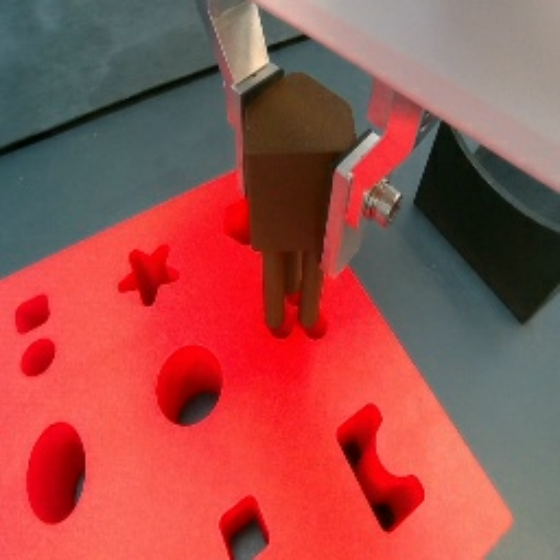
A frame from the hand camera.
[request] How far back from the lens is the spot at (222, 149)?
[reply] 35.0 centimetres
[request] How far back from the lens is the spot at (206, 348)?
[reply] 19.4 centimetres
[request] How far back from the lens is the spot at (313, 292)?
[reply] 16.9 centimetres
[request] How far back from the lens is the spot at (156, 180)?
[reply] 32.9 centimetres
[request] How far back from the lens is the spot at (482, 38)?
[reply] 6.0 centimetres
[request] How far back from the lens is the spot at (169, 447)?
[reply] 16.9 centimetres
